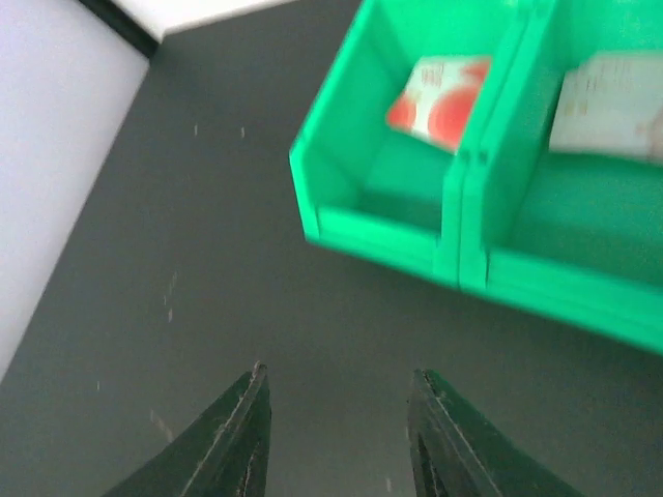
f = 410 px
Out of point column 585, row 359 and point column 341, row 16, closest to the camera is point column 585, row 359.
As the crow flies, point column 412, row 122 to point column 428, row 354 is 6.7 inches.
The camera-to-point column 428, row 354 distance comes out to 10.2 inches.
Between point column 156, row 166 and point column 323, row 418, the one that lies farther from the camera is point column 156, row 166.
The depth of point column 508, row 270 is 8.3 inches.
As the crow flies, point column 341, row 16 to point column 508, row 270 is 13.5 inches.
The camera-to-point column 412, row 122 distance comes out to 12.1 inches.
